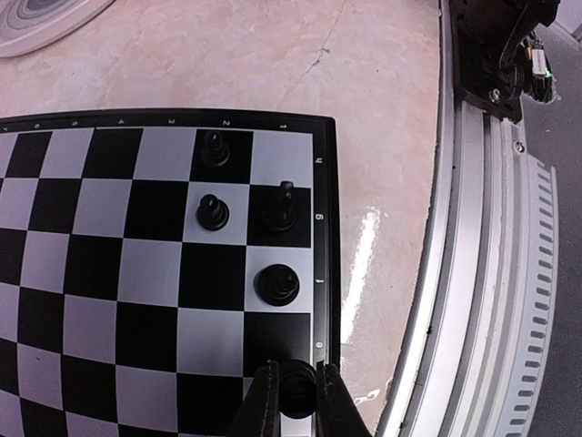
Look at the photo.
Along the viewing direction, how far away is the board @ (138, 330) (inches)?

5.3 inches

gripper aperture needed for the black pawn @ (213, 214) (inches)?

0.6 inches

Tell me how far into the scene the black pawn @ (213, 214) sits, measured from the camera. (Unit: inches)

5.7 inches

